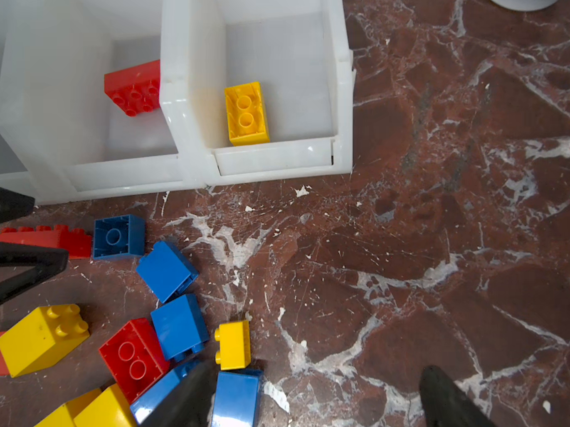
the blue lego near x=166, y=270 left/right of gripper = left
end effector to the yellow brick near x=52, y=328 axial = 99 mm
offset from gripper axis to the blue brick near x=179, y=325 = 104 mm to the left; 86 mm down
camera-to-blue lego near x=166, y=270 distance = 234 mm
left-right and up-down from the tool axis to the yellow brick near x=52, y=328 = 200 mm to the left; 83 mm down
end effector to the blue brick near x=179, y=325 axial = 103 mm
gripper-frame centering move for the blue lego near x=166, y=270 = 119 mm to the left; 55 mm down
